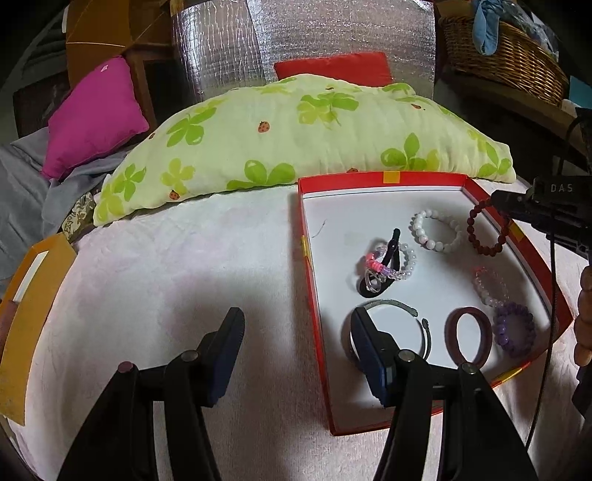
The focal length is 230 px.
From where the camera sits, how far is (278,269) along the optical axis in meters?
0.213

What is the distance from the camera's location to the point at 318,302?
17.7cm

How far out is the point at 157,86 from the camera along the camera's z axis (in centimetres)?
55.1

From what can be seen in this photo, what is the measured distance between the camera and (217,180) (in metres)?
0.309

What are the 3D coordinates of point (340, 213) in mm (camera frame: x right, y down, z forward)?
(51, -47, 255)

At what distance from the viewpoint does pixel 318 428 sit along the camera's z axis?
4.47 inches

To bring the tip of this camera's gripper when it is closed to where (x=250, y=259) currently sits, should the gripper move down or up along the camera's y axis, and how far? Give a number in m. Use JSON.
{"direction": "up", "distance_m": 0.029}

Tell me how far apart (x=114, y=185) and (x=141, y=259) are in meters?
0.212

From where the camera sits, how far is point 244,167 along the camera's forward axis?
0.299 m

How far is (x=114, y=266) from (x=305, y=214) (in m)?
0.271

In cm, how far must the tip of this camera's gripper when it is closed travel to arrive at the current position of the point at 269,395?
6.4

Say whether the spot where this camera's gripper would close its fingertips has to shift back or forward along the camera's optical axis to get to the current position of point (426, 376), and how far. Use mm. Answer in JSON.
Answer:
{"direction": "back", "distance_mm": 67}

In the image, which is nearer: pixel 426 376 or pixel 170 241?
pixel 426 376

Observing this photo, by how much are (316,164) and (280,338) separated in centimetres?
23.8

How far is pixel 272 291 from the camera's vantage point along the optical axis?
196 millimetres

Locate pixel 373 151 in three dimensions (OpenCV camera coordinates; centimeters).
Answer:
(11.4, -14.9, 29.4)

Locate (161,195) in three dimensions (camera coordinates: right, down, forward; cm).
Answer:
(-21.7, -9.4, 31.2)

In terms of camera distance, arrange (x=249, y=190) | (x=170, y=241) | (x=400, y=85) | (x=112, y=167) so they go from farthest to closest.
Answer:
(x=400, y=85), (x=112, y=167), (x=249, y=190), (x=170, y=241)

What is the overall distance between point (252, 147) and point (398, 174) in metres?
0.206

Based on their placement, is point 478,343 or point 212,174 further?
point 212,174

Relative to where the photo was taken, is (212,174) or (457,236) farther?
(212,174)

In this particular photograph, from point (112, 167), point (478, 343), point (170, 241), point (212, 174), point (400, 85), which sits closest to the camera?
point (478, 343)

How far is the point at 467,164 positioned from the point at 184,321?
480 mm

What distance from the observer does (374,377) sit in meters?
0.077

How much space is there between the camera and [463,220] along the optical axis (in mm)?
229

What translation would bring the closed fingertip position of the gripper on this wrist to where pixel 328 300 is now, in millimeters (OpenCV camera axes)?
(26, 3, 46)

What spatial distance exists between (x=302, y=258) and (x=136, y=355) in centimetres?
18.6
